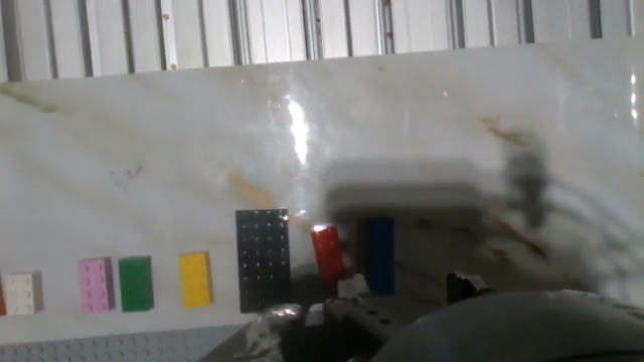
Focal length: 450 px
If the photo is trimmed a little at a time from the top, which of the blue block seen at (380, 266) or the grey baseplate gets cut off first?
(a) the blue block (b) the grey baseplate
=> (a) the blue block
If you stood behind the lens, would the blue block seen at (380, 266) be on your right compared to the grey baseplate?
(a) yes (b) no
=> (a) yes
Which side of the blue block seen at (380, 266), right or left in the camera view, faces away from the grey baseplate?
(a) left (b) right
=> (b) right
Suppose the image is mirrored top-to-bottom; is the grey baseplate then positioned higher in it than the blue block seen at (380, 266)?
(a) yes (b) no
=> (a) yes
